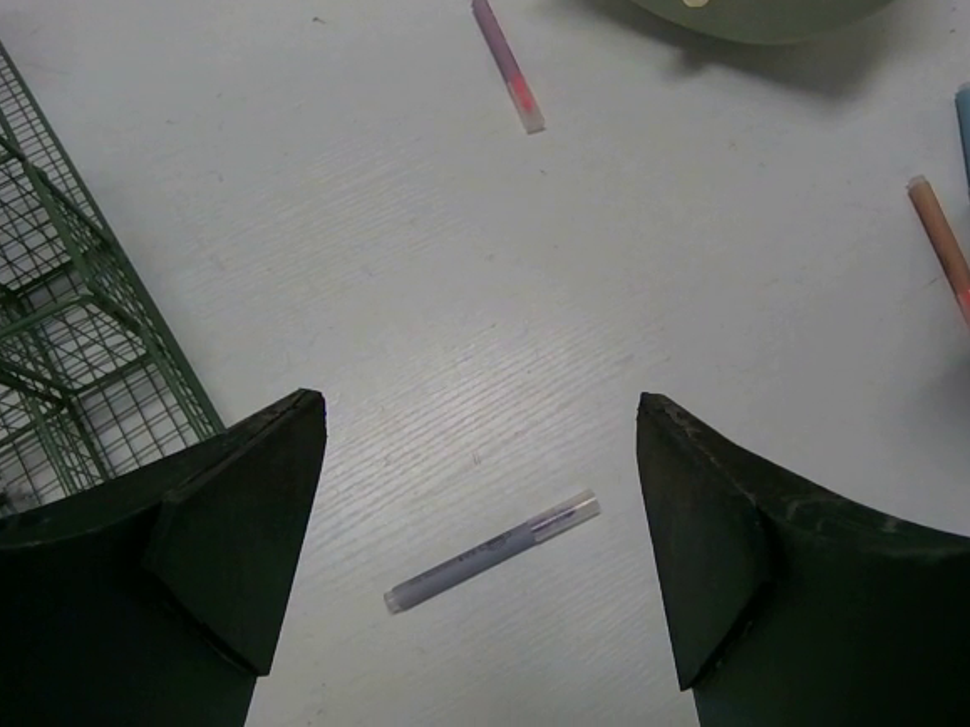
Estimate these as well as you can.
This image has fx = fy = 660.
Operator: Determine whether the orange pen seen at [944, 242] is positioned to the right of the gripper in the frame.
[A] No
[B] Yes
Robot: B
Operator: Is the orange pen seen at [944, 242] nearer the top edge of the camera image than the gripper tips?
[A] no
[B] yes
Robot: B
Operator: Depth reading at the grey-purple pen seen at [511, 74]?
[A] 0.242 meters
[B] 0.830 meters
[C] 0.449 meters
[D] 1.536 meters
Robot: C
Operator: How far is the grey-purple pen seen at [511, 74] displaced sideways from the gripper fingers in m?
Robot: 0.010 meters right.
